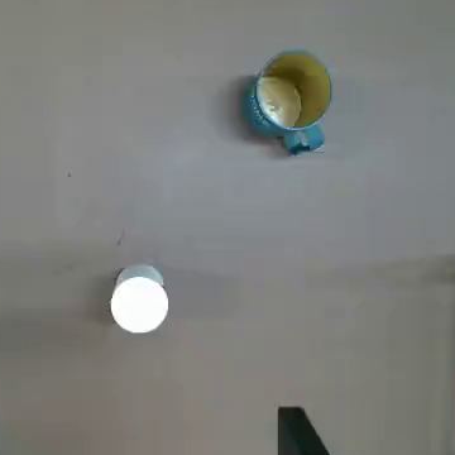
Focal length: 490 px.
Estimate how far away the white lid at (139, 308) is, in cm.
49.0
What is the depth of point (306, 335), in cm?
62.0
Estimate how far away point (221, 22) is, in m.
0.584
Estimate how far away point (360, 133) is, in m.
0.601
